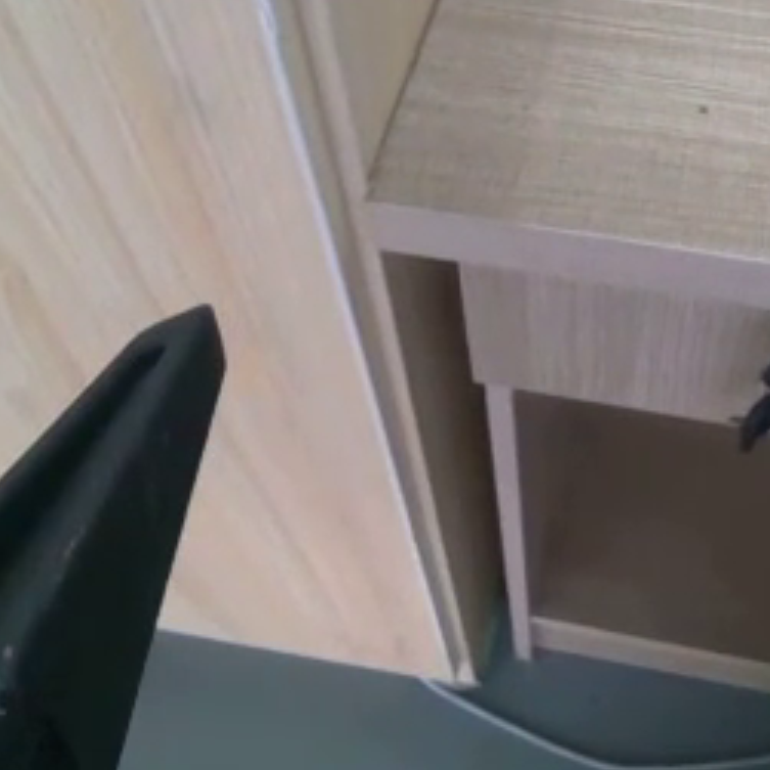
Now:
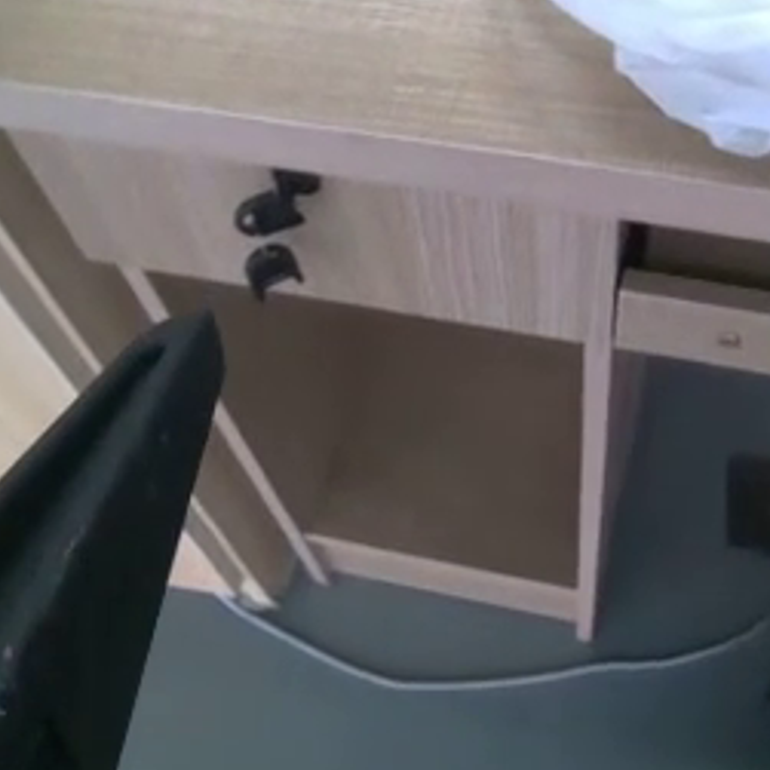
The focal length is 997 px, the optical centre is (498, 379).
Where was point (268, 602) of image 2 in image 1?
[472, 681]
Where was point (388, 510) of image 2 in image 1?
[616, 591]
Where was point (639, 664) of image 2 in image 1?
out of view
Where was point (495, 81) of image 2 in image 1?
out of view
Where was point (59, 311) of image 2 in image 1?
[416, 432]
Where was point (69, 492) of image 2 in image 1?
on the gripper
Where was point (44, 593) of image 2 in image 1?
on the gripper
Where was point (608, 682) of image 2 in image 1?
out of view
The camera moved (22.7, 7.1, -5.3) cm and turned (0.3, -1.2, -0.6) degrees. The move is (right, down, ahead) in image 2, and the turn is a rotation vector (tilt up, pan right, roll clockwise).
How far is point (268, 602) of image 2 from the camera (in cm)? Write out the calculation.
Match in image 1: (472, 681)
Lens distortion: small
Without the rotation = (472, 681) rotated by (-0.3, 1.2, 0.6) degrees = (490, 686)
Disparity in x = 490 - 268 = 222 px
Pixels from centre = 490 - 498 = -8 px
Depth = (focal length · move right - pixels from centre · move ahead) / disparity = (997 · 22.7 - (-8) · (-5.3)) / 222 = (22631.9 - 42.4) / 222 = 22589.5 / 222 = 101.8 cm
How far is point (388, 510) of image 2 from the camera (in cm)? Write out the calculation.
Match in image 1: (616, 591)
Lens distortion: small
Without the rotation = (616, 591) rotated by (-0.3, 1.2, 0.6) degrees = (635, 598)
Disparity in x = 635 - 388 = 247 px
Pixels from centre = 635 - 498 = 137 px
Depth = (focal length · move right - pixels from centre · move ahead) / disparity = (997 · 22.7 - 137 · (-5.3)) / 247 = (22631.9 - (-726.1)) / 247 = 23358 / 247 = 94.6 cm
